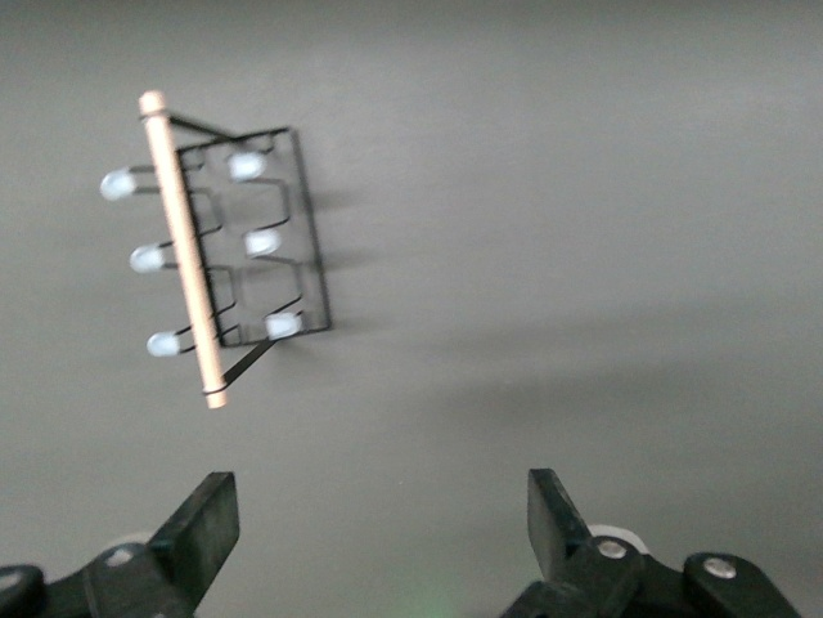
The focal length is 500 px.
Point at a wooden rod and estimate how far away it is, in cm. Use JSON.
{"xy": [152, 103], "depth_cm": 37.3}
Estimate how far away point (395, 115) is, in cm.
54.0
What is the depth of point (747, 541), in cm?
63.5
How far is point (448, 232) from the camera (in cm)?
56.4
